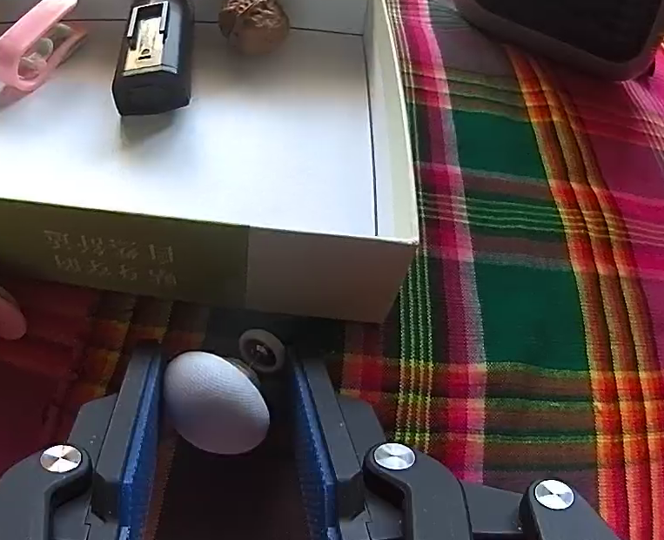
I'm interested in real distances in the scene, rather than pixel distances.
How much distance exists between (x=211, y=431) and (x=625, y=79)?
250 mm

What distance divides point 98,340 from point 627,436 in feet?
0.498

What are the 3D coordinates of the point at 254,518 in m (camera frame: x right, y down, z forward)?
(-0.015, 0.057, 0.113)

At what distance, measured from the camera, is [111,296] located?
0.453 ft

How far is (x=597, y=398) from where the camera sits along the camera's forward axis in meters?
0.141

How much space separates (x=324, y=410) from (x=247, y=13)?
0.157 metres

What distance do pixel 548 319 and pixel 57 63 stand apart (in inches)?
8.17

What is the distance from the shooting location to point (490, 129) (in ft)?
0.661

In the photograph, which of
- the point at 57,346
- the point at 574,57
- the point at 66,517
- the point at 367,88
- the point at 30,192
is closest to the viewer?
the point at 66,517

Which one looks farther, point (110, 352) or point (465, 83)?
point (465, 83)

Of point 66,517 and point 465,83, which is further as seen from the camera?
point 465,83

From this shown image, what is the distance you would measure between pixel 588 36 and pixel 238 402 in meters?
0.225

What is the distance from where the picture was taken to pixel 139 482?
8.0 cm

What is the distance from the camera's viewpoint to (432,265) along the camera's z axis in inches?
6.30

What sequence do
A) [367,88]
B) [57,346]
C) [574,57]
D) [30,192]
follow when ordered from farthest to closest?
1. [574,57]
2. [367,88]
3. [30,192]
4. [57,346]

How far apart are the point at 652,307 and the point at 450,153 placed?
0.304ft

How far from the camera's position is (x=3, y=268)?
129mm

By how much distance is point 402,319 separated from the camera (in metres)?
0.148

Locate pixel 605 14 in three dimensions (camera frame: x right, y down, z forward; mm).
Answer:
(133, -111, 205)

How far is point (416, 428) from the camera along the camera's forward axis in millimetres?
131

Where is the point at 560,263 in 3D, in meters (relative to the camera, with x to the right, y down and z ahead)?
(0.076, -0.001, 0.167)

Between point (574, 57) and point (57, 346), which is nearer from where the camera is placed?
point (57, 346)

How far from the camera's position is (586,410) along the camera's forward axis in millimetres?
139
